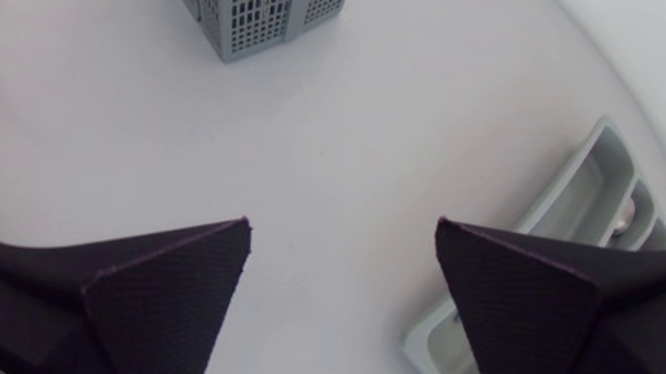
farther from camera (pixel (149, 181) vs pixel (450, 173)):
pixel (450, 173)
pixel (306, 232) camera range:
0.275 meters
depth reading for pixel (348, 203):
0.289 meters
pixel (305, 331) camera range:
0.253 meters
